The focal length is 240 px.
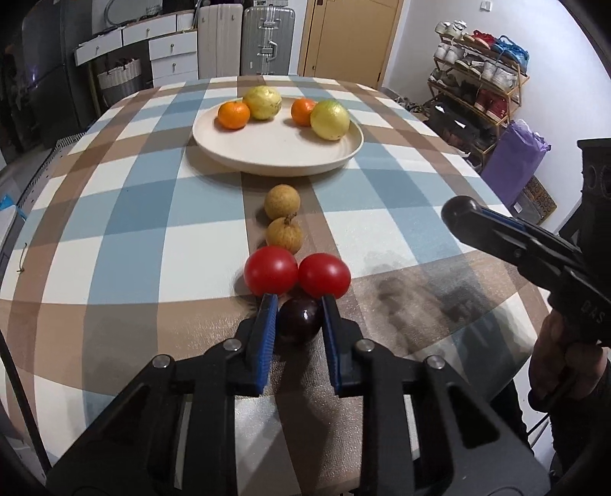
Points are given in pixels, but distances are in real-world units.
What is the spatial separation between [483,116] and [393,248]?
1.620 metres

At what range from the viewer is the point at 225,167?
0.248 meters

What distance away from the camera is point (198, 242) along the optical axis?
182 millimetres

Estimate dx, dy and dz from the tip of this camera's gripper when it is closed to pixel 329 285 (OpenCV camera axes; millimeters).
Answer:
(19, -6, 13)

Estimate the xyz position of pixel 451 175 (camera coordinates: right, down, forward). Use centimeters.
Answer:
(25.3, -10.6, 32.1)

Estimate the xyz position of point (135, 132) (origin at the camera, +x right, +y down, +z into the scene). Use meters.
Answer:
(-0.277, -0.181, 0.296)

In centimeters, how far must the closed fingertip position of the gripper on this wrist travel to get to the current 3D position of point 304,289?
2.4

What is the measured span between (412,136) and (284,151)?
0.283 m

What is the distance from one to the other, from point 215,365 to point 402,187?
27.8cm

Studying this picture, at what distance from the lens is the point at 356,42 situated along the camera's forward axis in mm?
1787

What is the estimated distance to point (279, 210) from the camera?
188mm

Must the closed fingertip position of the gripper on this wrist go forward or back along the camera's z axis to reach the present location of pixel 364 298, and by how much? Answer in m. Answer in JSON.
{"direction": "forward", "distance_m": 0.040}

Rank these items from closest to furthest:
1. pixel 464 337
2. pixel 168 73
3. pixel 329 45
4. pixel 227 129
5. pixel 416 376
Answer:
pixel 416 376
pixel 464 337
pixel 227 129
pixel 168 73
pixel 329 45

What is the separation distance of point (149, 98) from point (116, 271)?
1.638 feet

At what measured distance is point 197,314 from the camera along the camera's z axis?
0.145 metres

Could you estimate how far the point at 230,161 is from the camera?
0.211 metres

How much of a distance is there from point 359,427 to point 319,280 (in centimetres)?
10.3

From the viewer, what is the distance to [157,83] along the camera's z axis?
1.370 metres

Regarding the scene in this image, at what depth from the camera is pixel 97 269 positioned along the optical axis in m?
0.148

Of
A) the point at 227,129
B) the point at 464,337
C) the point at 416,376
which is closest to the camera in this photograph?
the point at 416,376

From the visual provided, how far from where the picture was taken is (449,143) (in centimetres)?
85.8

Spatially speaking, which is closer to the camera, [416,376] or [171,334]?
[416,376]

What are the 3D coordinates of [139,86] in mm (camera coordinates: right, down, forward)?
(-1400, -1344, 1362)

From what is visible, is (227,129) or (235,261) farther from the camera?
(227,129)

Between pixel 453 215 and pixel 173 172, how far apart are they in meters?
0.274

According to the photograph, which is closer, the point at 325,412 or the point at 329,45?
the point at 325,412

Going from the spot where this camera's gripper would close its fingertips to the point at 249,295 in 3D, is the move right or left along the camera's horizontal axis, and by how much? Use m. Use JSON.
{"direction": "left", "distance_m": 0.035}
